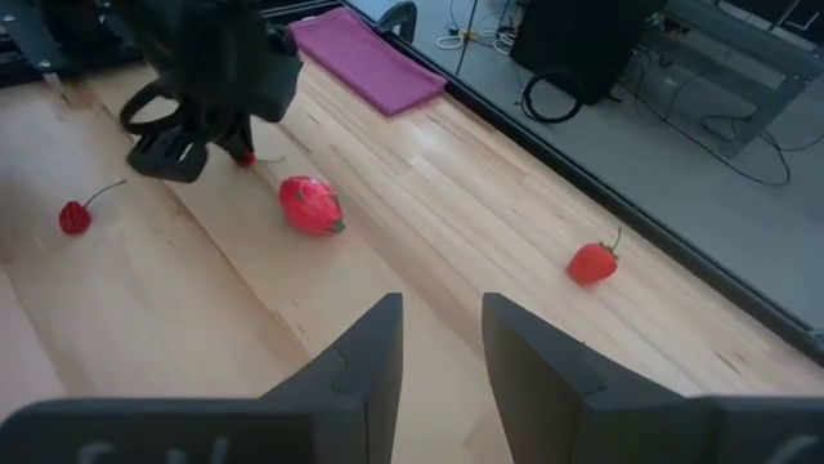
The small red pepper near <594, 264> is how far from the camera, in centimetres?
That's 42.0 centimetres.

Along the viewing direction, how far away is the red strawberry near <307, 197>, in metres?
Its depth is about 0.378 metres.

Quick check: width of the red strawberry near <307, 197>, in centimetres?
Maybe 5.1 centimetres.

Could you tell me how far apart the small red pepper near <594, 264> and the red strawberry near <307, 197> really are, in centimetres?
Looks like 29.0 centimetres.

